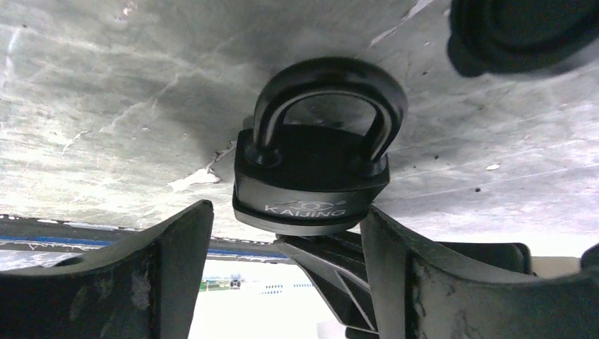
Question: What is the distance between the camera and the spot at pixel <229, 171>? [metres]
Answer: 0.144 m

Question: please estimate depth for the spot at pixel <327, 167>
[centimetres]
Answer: 10.4 cm

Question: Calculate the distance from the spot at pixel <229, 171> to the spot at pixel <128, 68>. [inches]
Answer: 2.8 in

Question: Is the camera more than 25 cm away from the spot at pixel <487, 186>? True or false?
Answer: False

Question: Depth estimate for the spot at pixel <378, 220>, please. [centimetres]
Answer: 11.7 cm

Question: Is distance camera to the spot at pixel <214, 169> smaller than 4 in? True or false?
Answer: False

